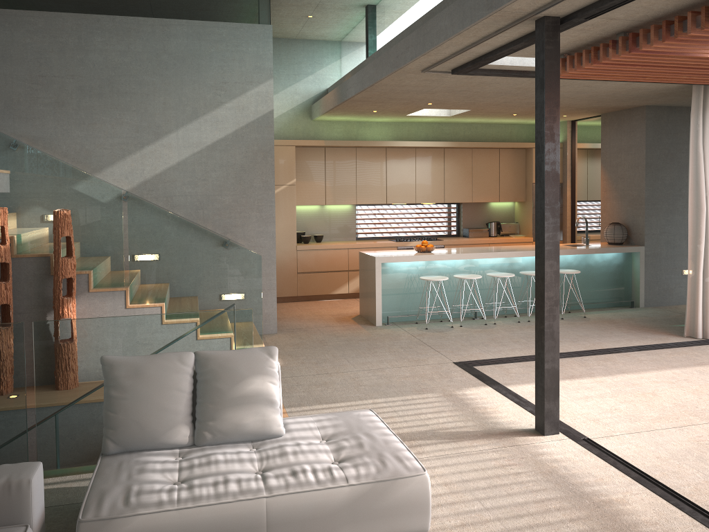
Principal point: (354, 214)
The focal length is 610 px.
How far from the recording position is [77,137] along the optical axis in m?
6.93

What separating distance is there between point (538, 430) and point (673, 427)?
104cm

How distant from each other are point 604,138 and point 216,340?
25.7ft

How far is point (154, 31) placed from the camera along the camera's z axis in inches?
280

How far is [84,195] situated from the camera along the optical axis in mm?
5746

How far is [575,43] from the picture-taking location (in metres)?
5.04

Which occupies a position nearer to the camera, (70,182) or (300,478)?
(300,478)

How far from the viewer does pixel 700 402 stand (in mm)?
5057

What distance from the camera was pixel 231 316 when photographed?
4037 mm

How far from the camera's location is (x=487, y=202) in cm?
1120

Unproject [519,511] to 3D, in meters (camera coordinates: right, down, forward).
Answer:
(0.90, 1.62, 3.33)

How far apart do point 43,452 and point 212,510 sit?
1705 mm

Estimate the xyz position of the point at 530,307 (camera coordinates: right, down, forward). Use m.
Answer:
(2.45, 1.30, 8.50)

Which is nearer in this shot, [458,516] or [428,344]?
[458,516]

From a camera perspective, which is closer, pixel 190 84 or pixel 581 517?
pixel 581 517

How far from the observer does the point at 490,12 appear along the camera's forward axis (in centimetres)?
416

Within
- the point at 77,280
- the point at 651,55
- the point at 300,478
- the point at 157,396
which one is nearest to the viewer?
the point at 300,478

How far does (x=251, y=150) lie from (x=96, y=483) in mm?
5008

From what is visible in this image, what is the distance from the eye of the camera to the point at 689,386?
17.9ft

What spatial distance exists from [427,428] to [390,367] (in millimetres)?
1579

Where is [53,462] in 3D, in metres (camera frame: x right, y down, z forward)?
(-1.86, 1.53, 3.79)

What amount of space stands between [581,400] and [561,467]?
4.62 ft

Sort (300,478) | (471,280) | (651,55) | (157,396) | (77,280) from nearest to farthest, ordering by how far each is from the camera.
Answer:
(300,478) → (157,396) → (651,55) → (77,280) → (471,280)
